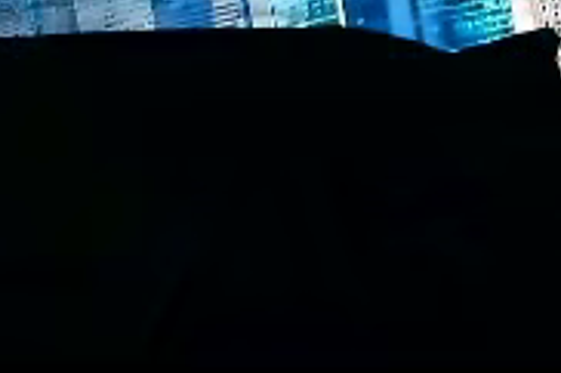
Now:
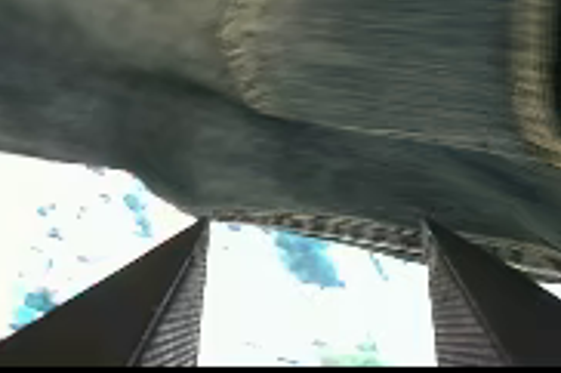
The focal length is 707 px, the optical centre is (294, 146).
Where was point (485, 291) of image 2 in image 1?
on the gripper
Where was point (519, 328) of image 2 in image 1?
on the gripper
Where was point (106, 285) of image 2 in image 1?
on the gripper
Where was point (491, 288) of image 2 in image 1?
on the gripper
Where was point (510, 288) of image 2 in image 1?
on the gripper
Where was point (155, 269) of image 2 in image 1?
on the gripper
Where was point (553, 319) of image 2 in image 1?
on the gripper
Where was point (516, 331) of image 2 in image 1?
on the gripper
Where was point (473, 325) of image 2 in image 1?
on the gripper
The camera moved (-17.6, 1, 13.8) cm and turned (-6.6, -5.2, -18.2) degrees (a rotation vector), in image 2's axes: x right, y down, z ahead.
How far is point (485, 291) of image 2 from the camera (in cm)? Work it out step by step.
Match in image 1: it moves with the camera, so can't triangulate
Estimated depth ≈ 12.6 cm
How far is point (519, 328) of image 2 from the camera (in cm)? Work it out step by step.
Match in image 1: it moves with the camera, so can't triangulate
Estimated depth ≈ 11.1 cm
